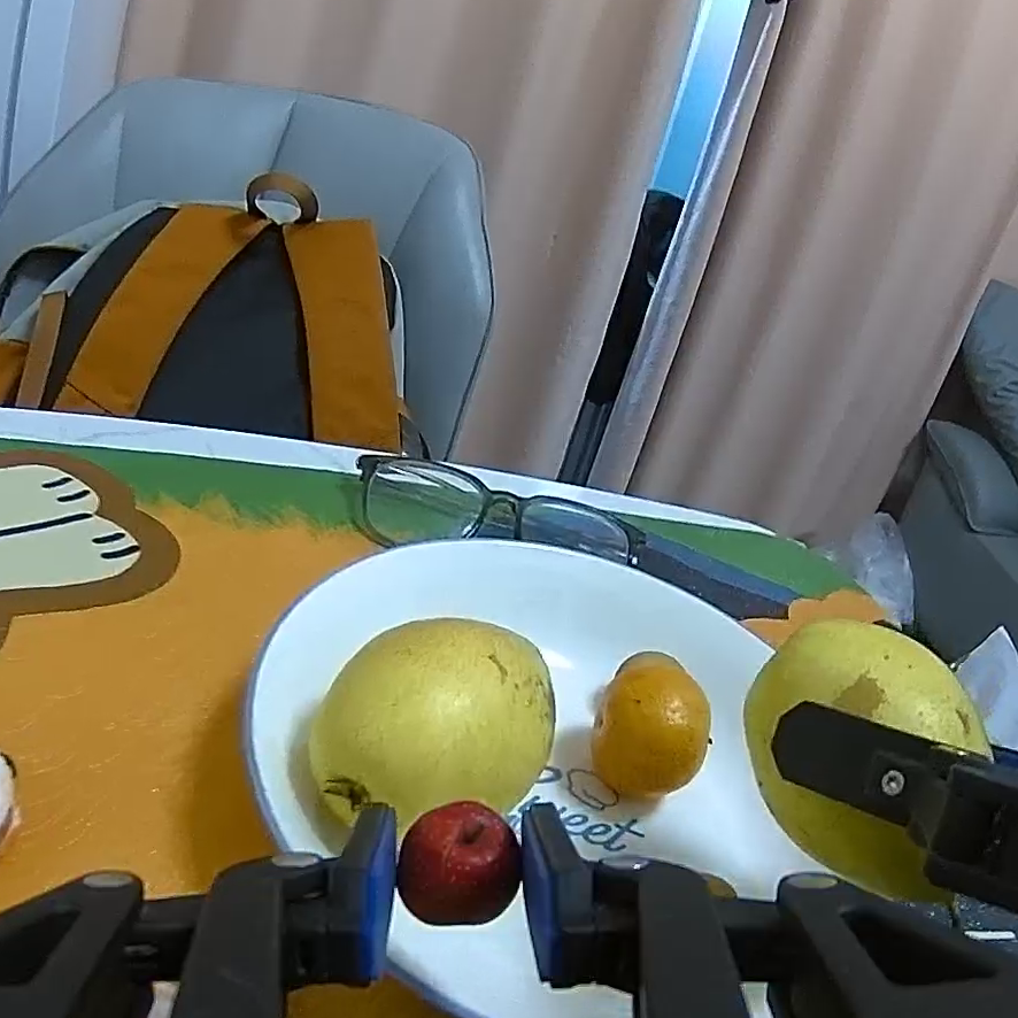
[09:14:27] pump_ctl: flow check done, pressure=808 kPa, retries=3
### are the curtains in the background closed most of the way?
yes, just a narrow gap

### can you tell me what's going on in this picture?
a gripper is holding a small red fruit over a white plate with other fruit on it, on a colorful table with a chair, a backpack and curtains behind.

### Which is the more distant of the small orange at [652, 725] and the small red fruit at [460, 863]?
the small orange

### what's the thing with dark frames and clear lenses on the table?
a pair of glasses

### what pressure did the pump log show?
808 kPa

